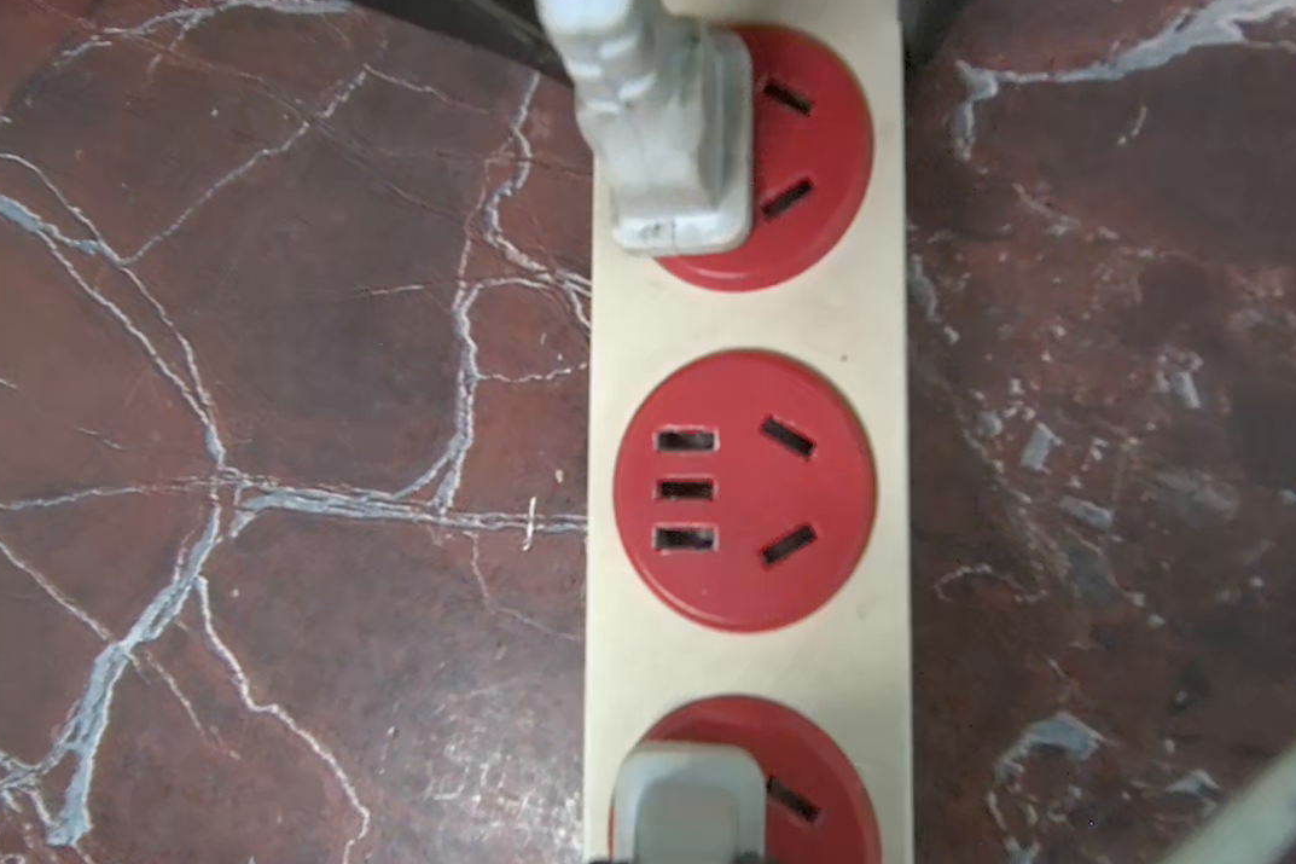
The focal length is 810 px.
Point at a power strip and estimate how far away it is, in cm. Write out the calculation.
Pixel: (835, 662)
Edge pixels: (589, 414), (906, 411)
Span in pixels = √((906 - 589)² + (414 - 411)²) = 317 px
True span ≈ 4.4 cm
Depth = focal length · true span / span in pixels = 810 · 4.4 / 317 = 11.2 cm
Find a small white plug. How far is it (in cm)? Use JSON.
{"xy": [657, 68], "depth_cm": 9.3}
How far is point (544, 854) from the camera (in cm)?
14.8
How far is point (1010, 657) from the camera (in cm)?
13.3
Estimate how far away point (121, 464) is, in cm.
17.6
